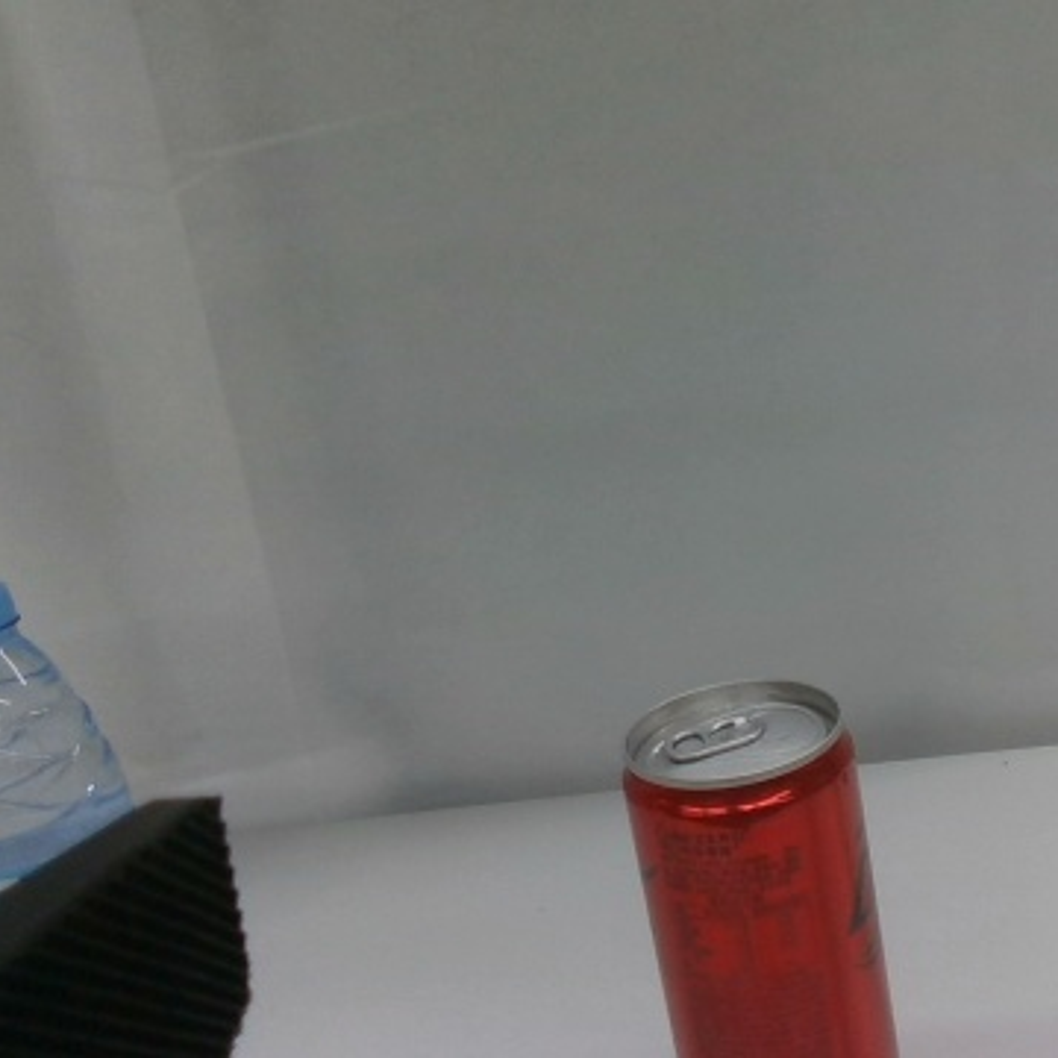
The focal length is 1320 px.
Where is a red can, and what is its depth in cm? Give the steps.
Position in the image: (759, 865)
Edge pixels: (645, 894), (868, 862)
Size in pixels = sqrt((868 - 645)^2 + (894 - 862)^2) = 225 px
Real size ≈ 5.2 cm
Depth = focal length * real size / size in pixels = 1320 * 5.2 / 225 = 30.5 cm
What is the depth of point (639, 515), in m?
0.594
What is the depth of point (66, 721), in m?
0.517
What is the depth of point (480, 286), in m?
0.562
